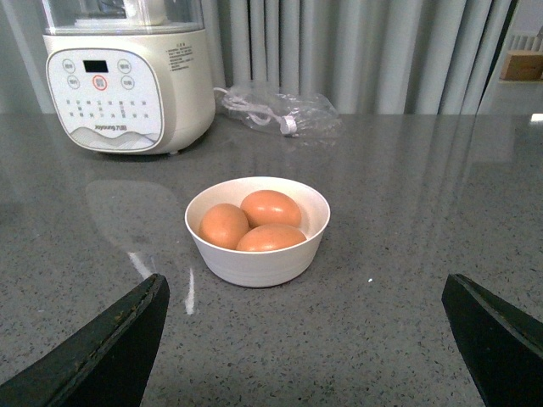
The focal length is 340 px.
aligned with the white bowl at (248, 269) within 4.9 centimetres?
no
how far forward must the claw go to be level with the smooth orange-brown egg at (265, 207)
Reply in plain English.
The along-axis distance from the fingertips to the smooth orange-brown egg at (265, 207) works out to 18.3 centimetres.
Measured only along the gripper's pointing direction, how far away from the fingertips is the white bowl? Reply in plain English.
Along where the gripper points, the separation between its tips and the white bowl is 11.2 centimetres.
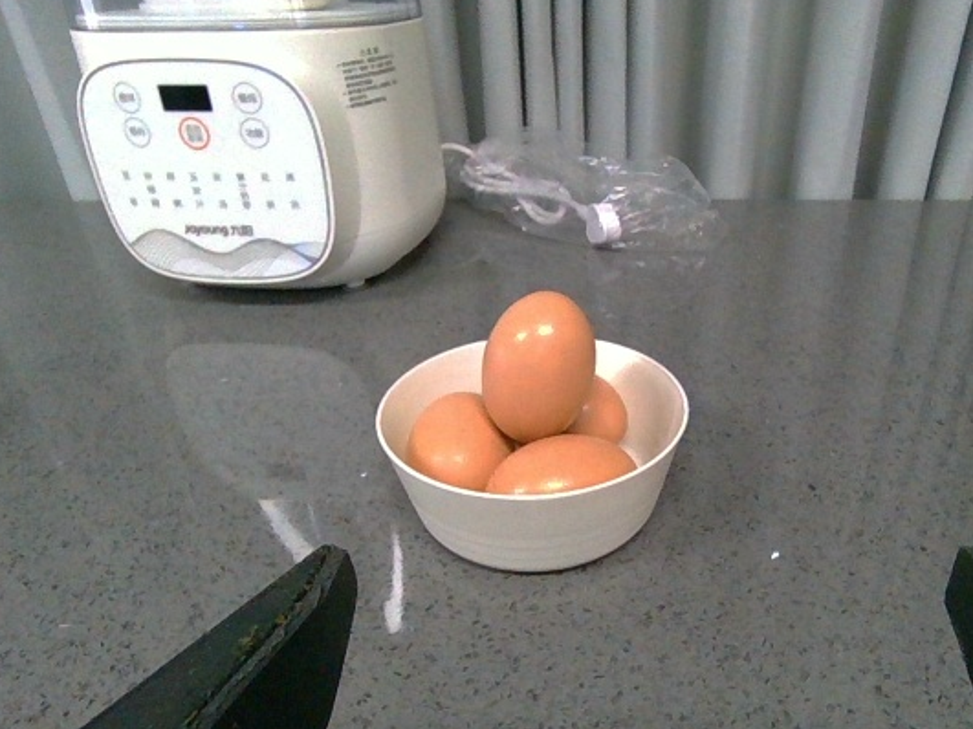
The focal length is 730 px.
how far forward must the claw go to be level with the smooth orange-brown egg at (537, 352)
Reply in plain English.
The along-axis distance from the fingertips to the smooth orange-brown egg at (537, 352) works out to 15.7 centimetres.
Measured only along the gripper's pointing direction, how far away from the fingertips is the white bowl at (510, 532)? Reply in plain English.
Along where the gripper points, the separation between its tips and the white bowl is 11.4 centimetres.
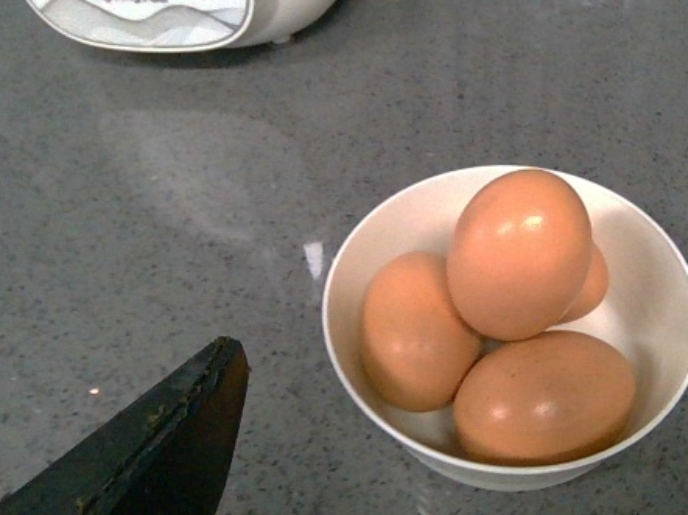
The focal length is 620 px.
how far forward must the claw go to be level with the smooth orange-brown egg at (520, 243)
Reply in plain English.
The along-axis distance from the fingertips to the smooth orange-brown egg at (520, 243) works out to 6.6 centimetres.
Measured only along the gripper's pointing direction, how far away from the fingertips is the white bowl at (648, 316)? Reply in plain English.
Along where the gripper points, the separation between its tips and the white bowl is 9.2 centimetres.
